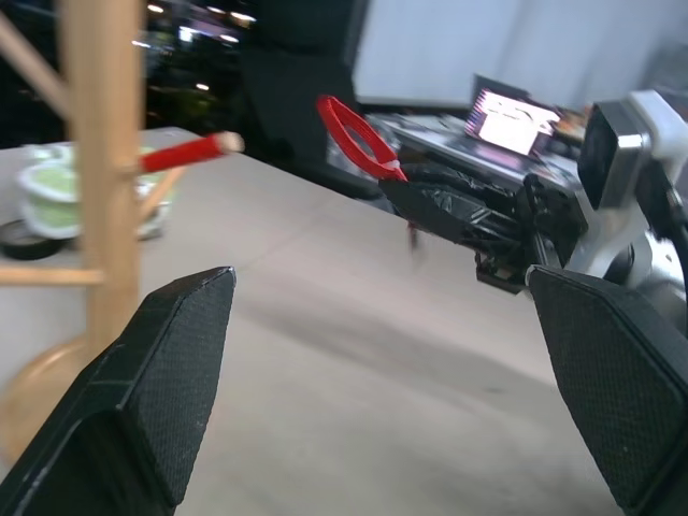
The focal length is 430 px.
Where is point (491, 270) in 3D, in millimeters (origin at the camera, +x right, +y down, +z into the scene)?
(82, 6, 235)

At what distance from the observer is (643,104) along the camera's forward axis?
0.181 m

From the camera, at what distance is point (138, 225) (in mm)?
222

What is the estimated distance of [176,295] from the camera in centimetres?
7.7

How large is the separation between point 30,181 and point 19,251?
0.217ft

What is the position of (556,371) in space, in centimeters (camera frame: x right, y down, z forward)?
(4.5, 2.4, 9.0)

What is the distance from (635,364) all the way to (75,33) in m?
0.213

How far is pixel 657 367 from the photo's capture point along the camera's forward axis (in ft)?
0.201

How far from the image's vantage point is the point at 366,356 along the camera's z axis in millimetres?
370

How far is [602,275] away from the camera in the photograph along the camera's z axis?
218mm

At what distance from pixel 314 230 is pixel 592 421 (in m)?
0.492

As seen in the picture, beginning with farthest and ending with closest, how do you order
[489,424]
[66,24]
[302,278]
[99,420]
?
1. [302,278]
2. [489,424]
3. [66,24]
4. [99,420]

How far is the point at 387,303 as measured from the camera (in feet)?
1.471

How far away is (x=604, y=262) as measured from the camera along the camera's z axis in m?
0.213

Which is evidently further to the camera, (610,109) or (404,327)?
(404,327)

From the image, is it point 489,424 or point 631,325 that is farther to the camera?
point 489,424

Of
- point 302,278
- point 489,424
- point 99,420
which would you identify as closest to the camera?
point 99,420

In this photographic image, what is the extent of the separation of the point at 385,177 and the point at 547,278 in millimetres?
134

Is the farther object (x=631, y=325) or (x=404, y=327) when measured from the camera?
(x=404, y=327)

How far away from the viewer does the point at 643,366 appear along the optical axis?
6.3 centimetres

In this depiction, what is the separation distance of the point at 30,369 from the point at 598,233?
34.7cm

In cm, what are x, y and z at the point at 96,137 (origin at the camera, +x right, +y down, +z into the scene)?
(-11.1, -5.5, 18.8)

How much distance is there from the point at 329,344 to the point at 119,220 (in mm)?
211
